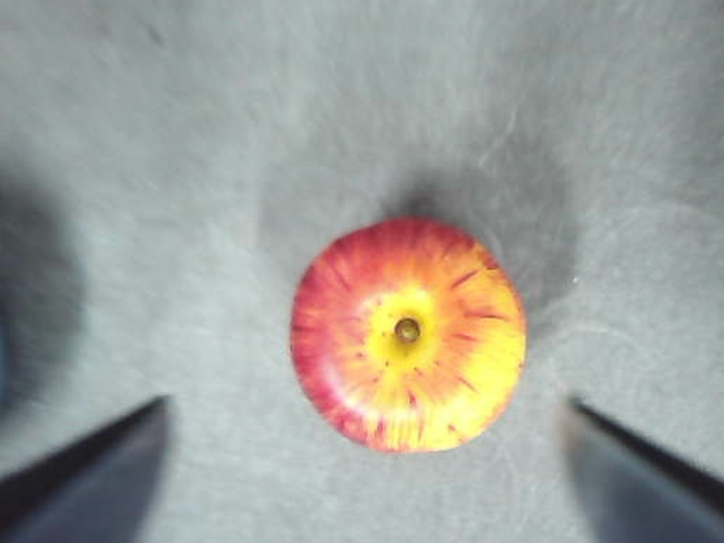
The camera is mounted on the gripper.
Taking 37 centimetres as the threshold, is point (151,64) beyond it from the camera?
No

Check whether the distance from the camera to point (494,265) is below 40 centimetres.
Yes

So how far away from us is point (227,474) in this picture? No need to be exact. Reply in plain English.
The distance between the lens and point (227,474) is 27 centimetres.

Need depth of point (409,413) from the camera. No need to be exact. Reply in plain English.
The camera sees point (409,413) at a depth of 18 centimetres.

Is distance camera to point (723,332) smaller than 10 centimetres?
No

What depth does the camera see point (556,30) at? No need to be exact. Reply in plain English.
Along the camera's viewing axis, point (556,30) is 23 centimetres out.

i need the depth for point (212,200)
No need to be exact. Reply in plain English.
Along the camera's viewing axis, point (212,200) is 27 centimetres out.

